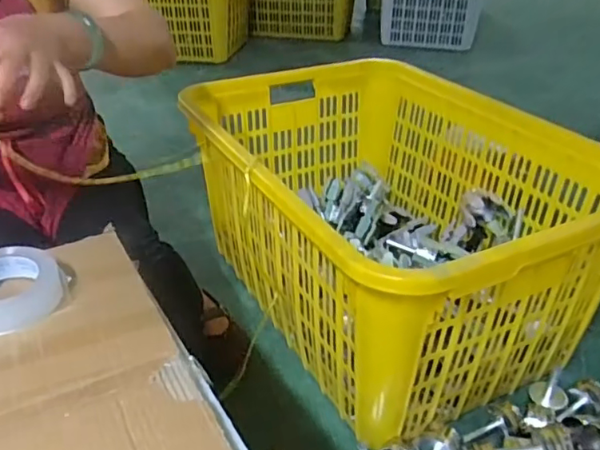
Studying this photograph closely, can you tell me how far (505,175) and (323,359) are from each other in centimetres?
60.2

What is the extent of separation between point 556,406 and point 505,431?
0.14 metres

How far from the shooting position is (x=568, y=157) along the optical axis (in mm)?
1126

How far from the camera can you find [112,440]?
0.46m

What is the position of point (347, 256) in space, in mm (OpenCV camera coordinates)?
(59, 39, 722)

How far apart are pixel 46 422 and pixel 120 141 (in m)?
2.00

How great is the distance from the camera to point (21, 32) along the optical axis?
0.61 metres

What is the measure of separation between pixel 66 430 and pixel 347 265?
1.215ft

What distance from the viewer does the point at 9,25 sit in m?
0.61

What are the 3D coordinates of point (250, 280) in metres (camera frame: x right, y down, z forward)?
(-0.108, 0.121, 1.234)

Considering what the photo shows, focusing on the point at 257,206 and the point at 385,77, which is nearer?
the point at 257,206

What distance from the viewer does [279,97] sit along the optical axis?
142.9 cm

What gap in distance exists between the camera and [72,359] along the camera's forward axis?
0.54 m

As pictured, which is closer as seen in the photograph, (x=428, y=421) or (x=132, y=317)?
(x=132, y=317)

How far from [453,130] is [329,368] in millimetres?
708

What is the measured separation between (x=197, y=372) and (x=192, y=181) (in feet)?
3.79

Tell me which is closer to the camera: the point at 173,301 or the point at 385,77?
the point at 173,301

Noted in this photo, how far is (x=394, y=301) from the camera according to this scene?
723mm

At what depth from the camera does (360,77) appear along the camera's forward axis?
4.938ft

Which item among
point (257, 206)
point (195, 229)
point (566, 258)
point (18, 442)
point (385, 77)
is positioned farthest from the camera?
point (195, 229)

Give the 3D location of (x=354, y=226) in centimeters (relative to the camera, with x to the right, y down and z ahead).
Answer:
(13.3, 0.4, 140.6)

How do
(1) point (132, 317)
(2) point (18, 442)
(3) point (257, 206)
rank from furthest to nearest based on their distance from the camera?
(3) point (257, 206), (1) point (132, 317), (2) point (18, 442)

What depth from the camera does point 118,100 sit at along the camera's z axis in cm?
236.8
